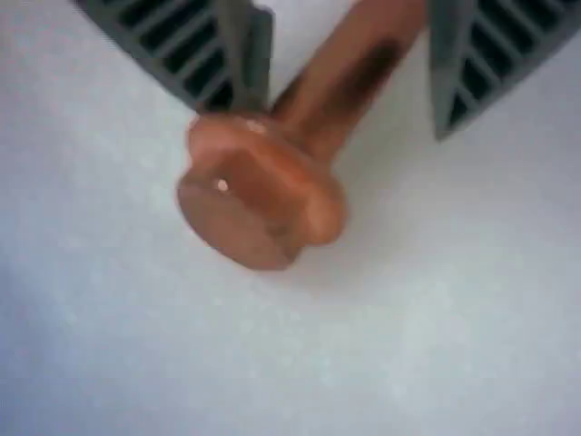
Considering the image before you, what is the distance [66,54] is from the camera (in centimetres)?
12.5

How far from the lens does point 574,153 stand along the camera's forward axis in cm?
12.4

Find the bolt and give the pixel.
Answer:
(264,201)

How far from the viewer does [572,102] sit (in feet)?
0.390

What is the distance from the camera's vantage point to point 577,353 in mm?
149
